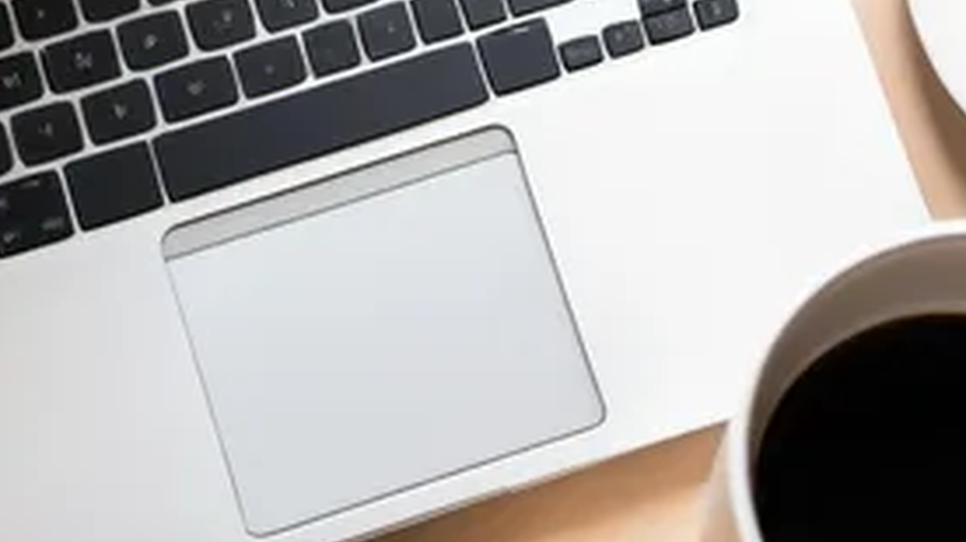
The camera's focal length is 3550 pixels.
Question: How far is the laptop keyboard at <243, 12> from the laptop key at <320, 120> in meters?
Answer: Approx. 0.036 m.

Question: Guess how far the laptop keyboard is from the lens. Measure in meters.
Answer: Approx. 0.933 m.

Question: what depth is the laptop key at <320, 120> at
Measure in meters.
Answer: Approx. 0.926 m.

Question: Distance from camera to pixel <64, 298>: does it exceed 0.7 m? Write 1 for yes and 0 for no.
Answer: 1

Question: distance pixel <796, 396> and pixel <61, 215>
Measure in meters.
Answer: Approx. 0.198 m.

